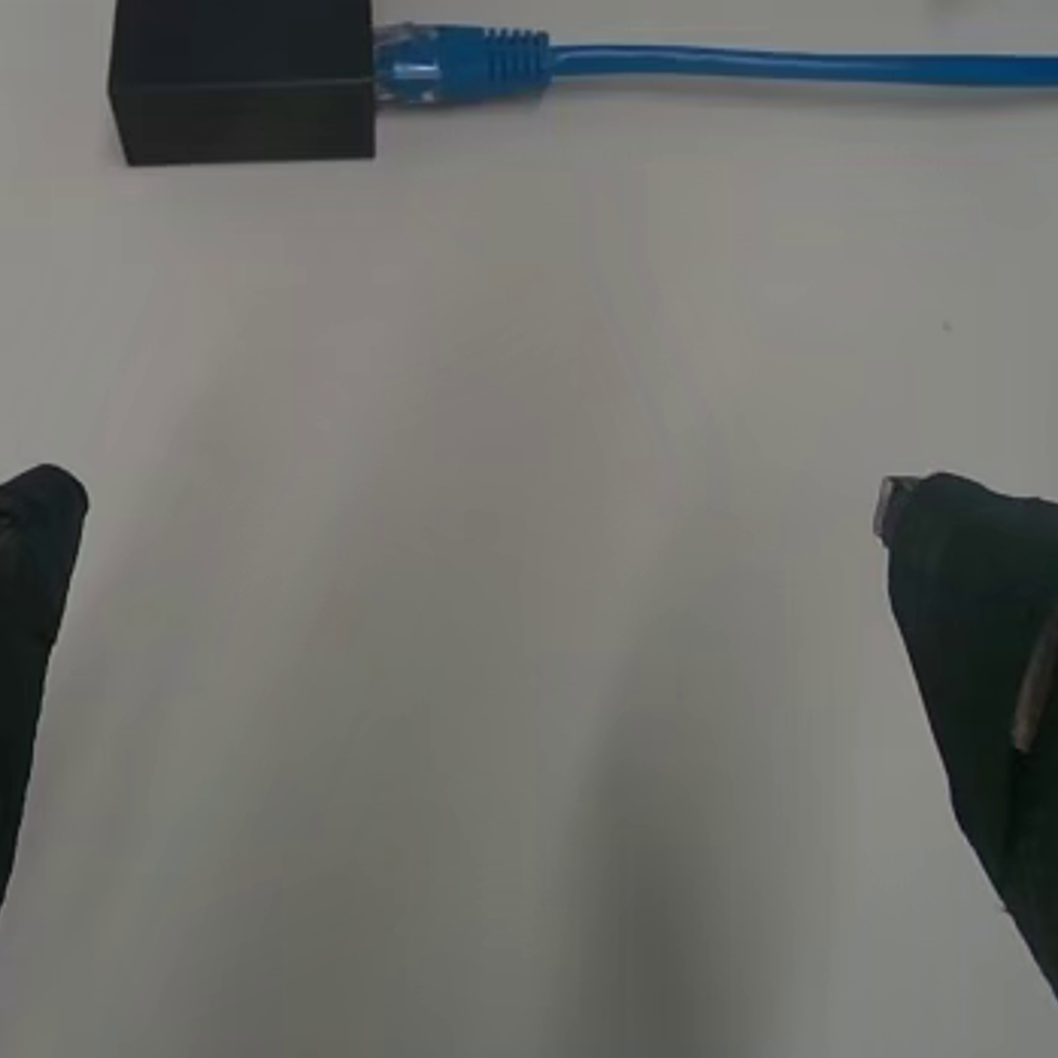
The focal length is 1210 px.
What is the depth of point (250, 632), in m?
0.171
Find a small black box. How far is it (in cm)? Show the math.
Position in the image: (241, 62)
Edges: (116, 20), (371, 11)
Span in pixels = sqrt((371 - 116)^2 + (20 - 11)^2) = 255 px
Physical span ≈ 4.2 cm
Distance = focal length * physical span / span in pixels = 1210 * 4.2 / 255 = 19.9 cm
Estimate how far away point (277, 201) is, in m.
0.208
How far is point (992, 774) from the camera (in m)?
0.082
